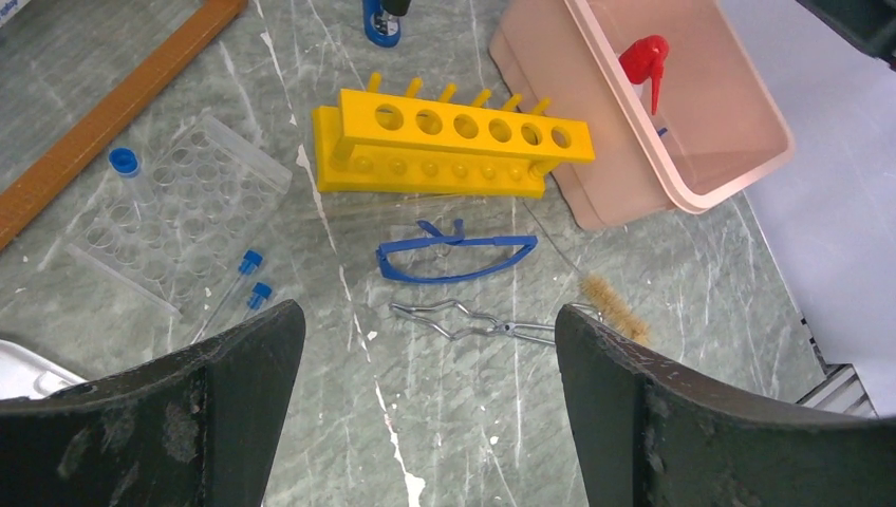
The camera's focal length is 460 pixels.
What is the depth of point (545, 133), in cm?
39.6
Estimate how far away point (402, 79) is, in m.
0.461
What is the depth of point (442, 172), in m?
0.434
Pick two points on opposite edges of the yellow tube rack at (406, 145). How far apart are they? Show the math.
True span ≈ 24.7 cm
Edges: (313, 131), (590, 138)
Span in the image = √((590 − 313)² + (138 − 131)²) = 277 px
